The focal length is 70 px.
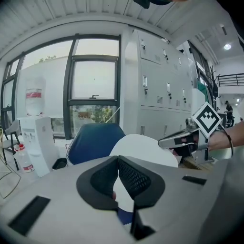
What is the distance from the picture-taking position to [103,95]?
48.35 inches

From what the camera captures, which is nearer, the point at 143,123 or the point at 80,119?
the point at 143,123

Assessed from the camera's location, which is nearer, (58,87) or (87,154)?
(87,154)

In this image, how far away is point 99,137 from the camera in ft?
1.610

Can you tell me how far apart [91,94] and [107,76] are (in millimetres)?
452

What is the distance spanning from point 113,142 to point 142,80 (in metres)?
0.576

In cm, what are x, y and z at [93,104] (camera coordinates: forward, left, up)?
(119.2, 49.8, 31.6)

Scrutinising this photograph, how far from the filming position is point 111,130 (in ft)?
1.754

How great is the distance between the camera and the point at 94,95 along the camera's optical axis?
118.8cm

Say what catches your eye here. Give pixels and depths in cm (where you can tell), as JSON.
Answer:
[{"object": "cushion", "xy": [149, 148]}, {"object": "chair", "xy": [92, 140], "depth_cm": 46.7}]

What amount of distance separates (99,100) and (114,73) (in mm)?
602

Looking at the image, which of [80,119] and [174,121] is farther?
[80,119]

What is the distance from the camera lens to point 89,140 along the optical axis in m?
0.459

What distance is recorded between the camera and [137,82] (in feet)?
1.946

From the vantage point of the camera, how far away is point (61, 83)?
97.9cm

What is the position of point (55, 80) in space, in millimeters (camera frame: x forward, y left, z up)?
(934, 1248, 784)

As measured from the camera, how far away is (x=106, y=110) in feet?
4.391

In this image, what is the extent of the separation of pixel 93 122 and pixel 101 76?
0.864 m
